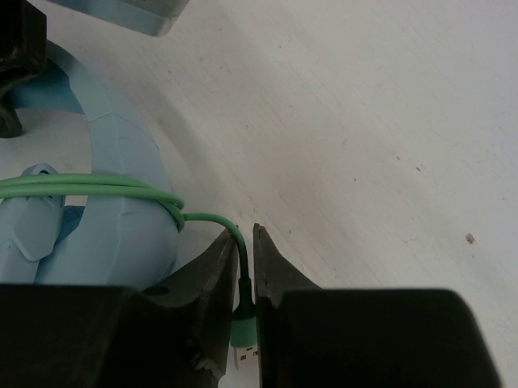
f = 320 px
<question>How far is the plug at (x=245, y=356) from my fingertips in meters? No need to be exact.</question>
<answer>about 0.07 m</answer>
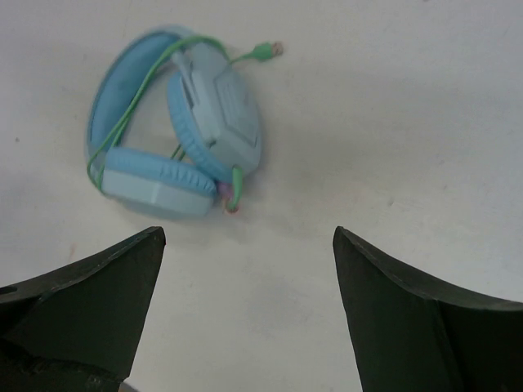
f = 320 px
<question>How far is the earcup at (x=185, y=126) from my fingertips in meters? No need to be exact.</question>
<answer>about 0.15 m</answer>
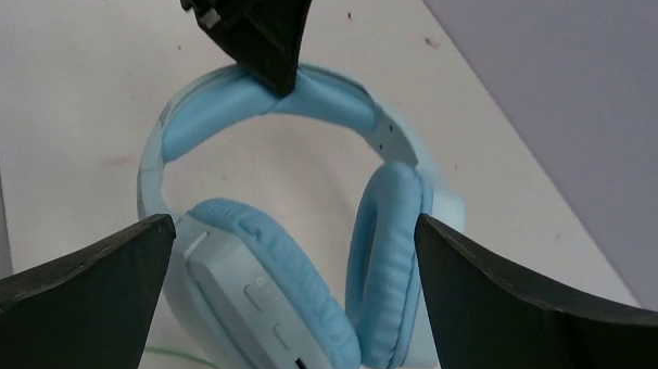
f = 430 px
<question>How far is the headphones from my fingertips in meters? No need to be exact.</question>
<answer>about 0.05 m</answer>
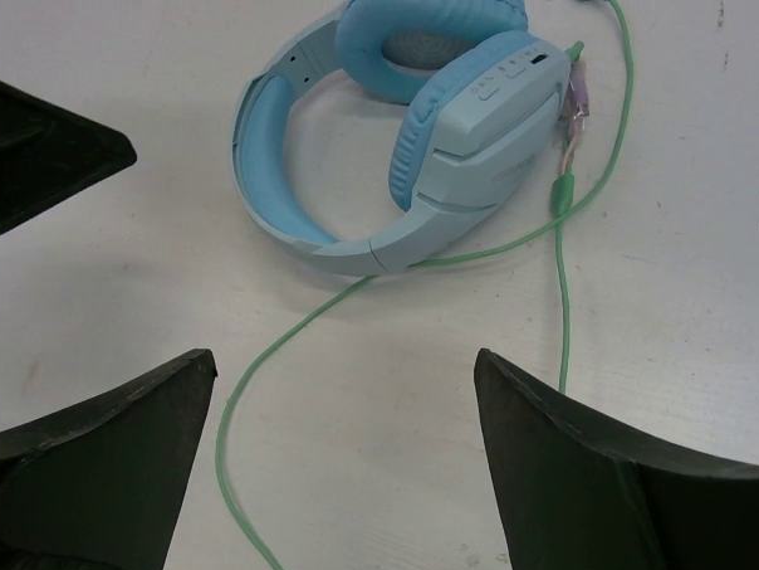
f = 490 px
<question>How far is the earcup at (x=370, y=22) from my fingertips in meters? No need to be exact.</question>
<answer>about 0.23 m</answer>
